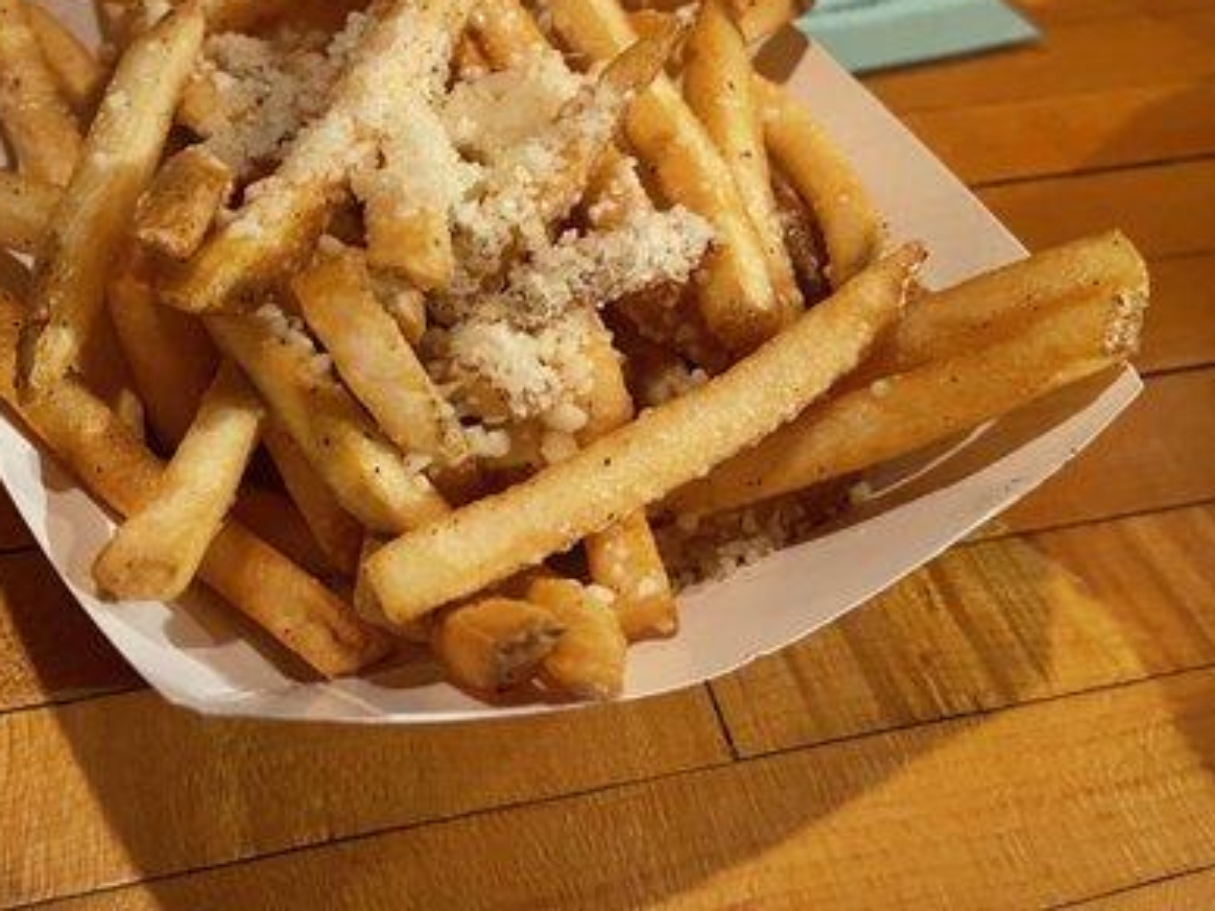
Prompt: distance from camera to the pile of french fries?
Response: 0.329 m

Prompt: In this picture, how far from the camera is the single french fry @ (640,455)?
Response: 0.318 m

Prompt: How distant is the pile of french fries @ (452,258) from the single french fry @ (640,455)?
Response: 0.039 m

Prompt: What's the distance from my viewpoint to the surface at (355,330)?
Response: 0.319 m

Prompt: Looking at this photo, what's the depth of the surface at (1122,486)?
Response: 0.398 m

Prompt: please estimate depth for the surface at (1103,649)
Response: 0.369 m

Prompt: Distance, the surface at (1122,486) to the surface at (355,330)?
Response: 0.153 m

Prompt: I'd like the distance from the camera to the surface at (371,355).
Response: 0.318 m

